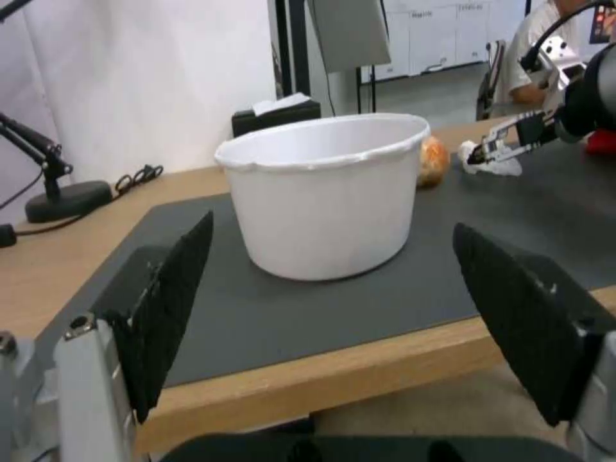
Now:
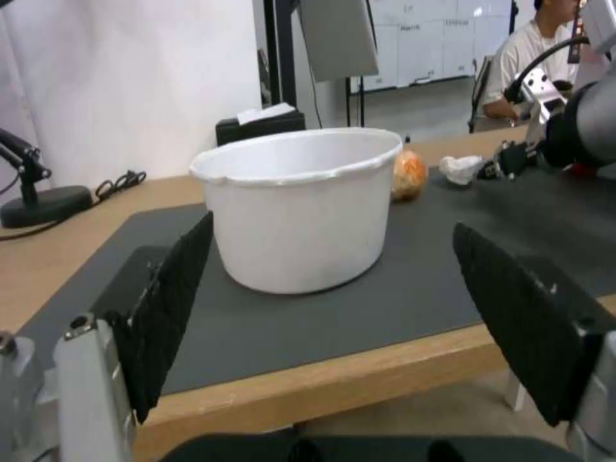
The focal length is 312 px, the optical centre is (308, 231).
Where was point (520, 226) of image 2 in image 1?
[548, 209]
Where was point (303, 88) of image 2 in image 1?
[317, 79]
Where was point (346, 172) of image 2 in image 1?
[377, 154]
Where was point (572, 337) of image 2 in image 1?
on the gripper
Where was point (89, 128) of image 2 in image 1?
[107, 123]
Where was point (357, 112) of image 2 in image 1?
[368, 102]
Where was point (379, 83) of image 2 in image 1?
[390, 72]
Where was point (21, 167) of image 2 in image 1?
[44, 163]
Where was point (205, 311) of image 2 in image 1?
[231, 299]
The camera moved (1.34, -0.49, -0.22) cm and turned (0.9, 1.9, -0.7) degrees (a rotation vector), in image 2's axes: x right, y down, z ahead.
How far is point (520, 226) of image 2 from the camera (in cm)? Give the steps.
In image 1: (548, 209)
Lens distortion: small
With the camera's turn undone = (548, 209) rotated by (-0.9, -1.9, 0.7) degrees = (532, 217)
Disparity in x = 532 - 520 = 12 px
Pixels from centre = 532 - 308 = 224 px
Depth = (focal length × move right - pixels from centre × move ahead) / disparity = (312 × 1.34 - 224 × (-0.22)) / 12 = (418.08 - (-49.28)) / 12 = 467.36 / 12 = 38.9 cm
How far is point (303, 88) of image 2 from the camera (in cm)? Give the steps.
In image 1: (317, 79)
Lens distortion: small, but non-square pixels can throw off triangulation
Estimated depth ≈ 282.5 cm
